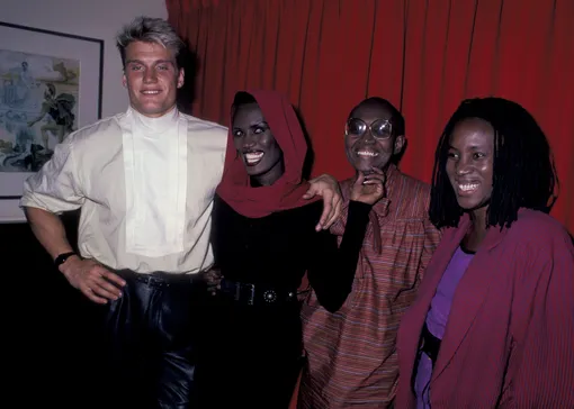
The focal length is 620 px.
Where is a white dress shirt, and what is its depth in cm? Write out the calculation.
Location: (137, 189)
Opposite edges: (25, 182), (212, 196)
Span in the image = √((212 - 25)² + (196 - 182)²) = 188 px
True span ≈ 55.1 cm
Depth = focal length · true span / span in the image = 620 · 55.1 / 188 = 181.7 cm
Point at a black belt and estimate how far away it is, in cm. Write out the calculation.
Location: (162, 278)
Opposite edges: (116, 272), (204, 280)
Span in the image = √((204 - 116)² + (280 - 272)²) = 88 px
True span ≈ 25.4 cm
Depth = focal length · true span / span in the image = 620 · 25.4 / 88 = 179.0 cm
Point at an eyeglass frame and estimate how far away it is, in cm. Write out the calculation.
Location: (370, 128)
Opposite edges: (344, 126), (392, 129)
Span in the image = √((392 - 344)² + (129 - 126)²) = 48 px
True span ≈ 13.3 cm
Depth = focal length · true span / span in the image = 620 · 13.3 / 48 = 171.8 cm
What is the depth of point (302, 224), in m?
1.748
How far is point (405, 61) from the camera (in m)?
2.062
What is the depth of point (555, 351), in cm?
135.0
